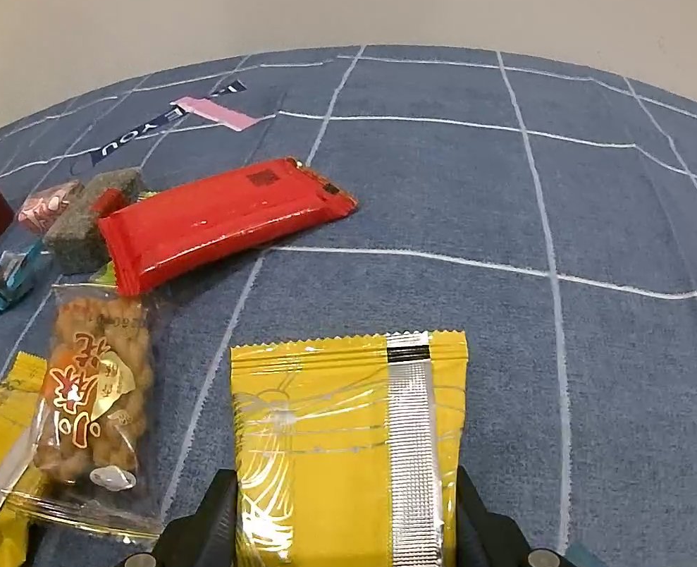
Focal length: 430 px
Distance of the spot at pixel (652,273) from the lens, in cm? About 16.4 centimetres.
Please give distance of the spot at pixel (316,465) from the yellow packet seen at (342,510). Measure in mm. About 14 millimetres.
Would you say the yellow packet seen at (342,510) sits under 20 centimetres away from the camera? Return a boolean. True
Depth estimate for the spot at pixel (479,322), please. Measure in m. About 0.154 metres.
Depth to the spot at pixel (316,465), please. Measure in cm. About 10.1 centimetres.
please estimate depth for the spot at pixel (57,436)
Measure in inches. About 4.5 inches.
